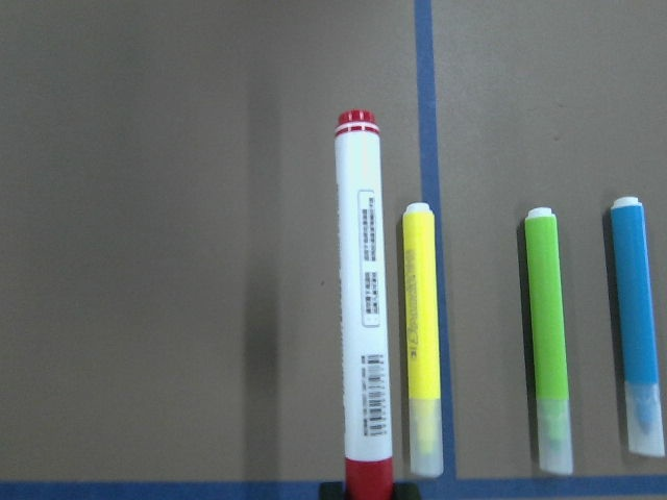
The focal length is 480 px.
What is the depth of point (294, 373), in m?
0.239
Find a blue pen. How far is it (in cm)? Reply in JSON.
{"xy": [628, 226], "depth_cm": 25.4}
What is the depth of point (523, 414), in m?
0.246
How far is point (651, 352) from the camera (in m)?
0.244
